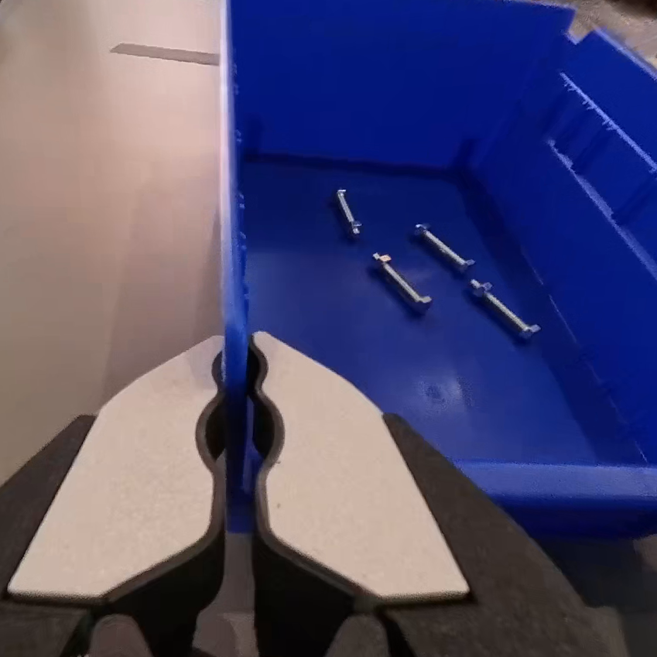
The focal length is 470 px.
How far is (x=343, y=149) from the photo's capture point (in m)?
0.36

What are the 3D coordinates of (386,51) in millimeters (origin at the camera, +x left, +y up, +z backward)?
(-28, 167, -321)

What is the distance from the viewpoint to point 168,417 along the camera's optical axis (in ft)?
0.29

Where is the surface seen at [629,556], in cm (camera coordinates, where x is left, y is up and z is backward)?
(-11.5, -9.3, -20.4)

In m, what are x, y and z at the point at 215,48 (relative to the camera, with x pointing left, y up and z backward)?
(0.117, 0.264, -0.467)

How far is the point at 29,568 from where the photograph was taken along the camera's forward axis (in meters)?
0.06

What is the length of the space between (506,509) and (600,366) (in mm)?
151

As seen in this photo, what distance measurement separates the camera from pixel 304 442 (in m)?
0.09

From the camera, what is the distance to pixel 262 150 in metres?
0.34

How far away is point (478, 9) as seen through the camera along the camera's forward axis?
0.32 m

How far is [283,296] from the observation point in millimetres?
254

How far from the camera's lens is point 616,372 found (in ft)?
0.84

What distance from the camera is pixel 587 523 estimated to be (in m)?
0.16
